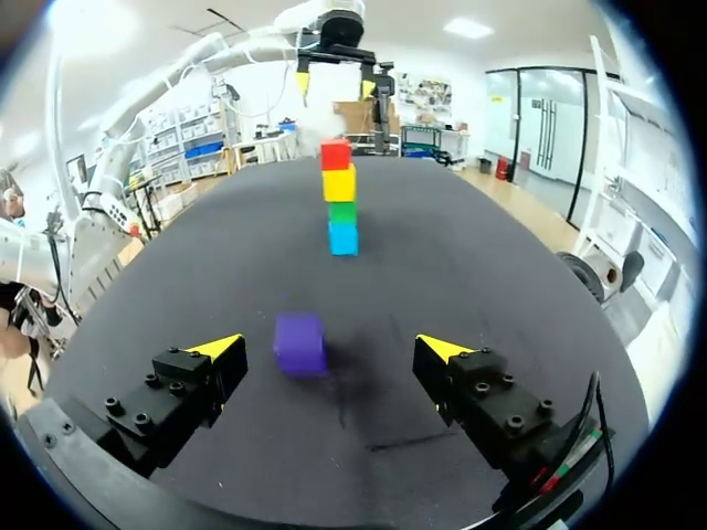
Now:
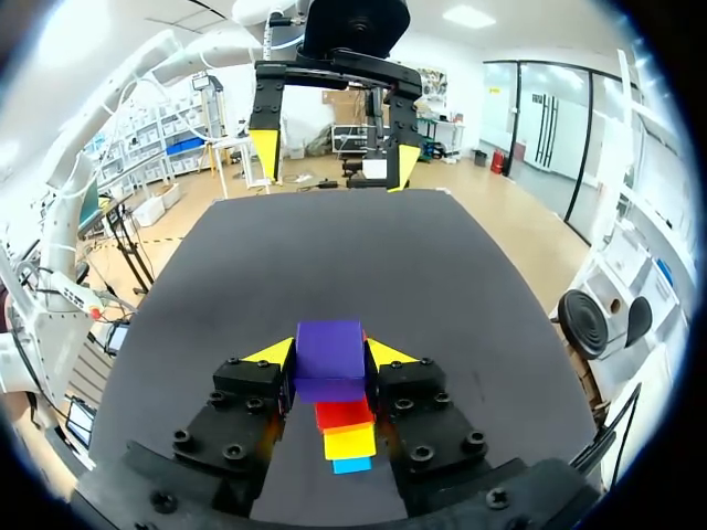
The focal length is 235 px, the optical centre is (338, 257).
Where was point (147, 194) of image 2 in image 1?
[165, 193]
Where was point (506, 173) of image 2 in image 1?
[510, 179]
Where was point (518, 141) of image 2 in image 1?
[523, 149]
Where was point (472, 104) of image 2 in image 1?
[476, 113]
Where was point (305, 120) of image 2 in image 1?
[318, 130]
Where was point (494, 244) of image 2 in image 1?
[465, 181]
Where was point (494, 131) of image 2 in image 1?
[498, 140]
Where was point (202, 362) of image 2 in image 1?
[238, 219]
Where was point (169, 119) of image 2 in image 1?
[188, 124]
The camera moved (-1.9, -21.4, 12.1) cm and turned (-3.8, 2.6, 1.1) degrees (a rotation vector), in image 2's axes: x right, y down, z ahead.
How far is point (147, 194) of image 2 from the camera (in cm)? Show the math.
Same point in image 1: (165, 193)
Lens distortion: too large to triangulate
Depth by eye ≈ 261.5 cm
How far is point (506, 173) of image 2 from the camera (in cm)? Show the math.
Same point in image 1: (510, 179)
Lens distortion: too large to triangulate
Depth by eye ≈ 328.1 cm
